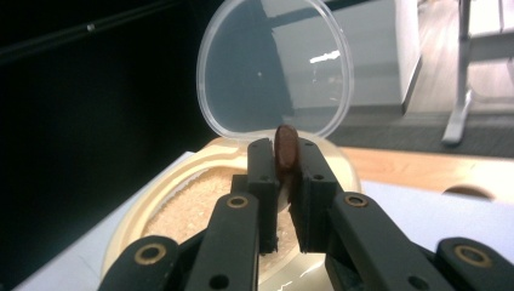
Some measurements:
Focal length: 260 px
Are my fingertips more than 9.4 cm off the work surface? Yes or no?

yes

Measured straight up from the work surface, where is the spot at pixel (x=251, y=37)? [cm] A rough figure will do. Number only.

24

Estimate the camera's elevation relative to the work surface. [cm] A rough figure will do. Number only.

26

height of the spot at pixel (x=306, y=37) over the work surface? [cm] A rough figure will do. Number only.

23

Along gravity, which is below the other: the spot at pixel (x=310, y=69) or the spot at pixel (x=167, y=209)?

spot at pixel (x=167, y=209)

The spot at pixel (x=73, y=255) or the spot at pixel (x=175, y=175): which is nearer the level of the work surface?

spot at pixel (x=73, y=255)

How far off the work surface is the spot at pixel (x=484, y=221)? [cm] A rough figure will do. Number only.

0

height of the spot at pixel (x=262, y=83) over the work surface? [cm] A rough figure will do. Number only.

20

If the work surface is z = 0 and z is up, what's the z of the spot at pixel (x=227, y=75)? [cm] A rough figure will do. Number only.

21

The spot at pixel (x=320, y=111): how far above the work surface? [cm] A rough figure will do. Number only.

18

